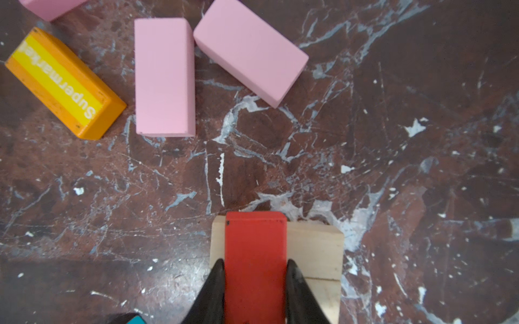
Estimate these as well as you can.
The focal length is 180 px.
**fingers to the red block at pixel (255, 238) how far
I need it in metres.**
0.020 metres.

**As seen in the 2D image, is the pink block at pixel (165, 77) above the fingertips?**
Yep.

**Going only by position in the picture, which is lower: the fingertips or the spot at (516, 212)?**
The fingertips.

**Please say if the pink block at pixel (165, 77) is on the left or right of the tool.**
Left.

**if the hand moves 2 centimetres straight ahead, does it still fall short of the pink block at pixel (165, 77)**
Yep.

